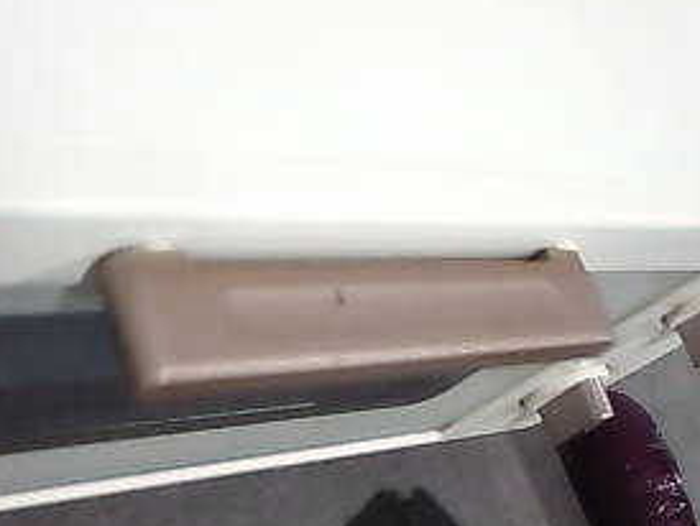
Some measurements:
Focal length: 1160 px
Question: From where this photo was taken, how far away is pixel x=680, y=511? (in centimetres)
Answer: It's about 50.5 cm away.

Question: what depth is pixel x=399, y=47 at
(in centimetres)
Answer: Estimated at 26.2 cm.

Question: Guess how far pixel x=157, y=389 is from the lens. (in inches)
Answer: 7.9 in or so.

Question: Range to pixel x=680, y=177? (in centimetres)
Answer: Around 30.6 cm.

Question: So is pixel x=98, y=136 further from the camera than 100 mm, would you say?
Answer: Yes

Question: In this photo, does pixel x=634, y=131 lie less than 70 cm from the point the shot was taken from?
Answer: Yes

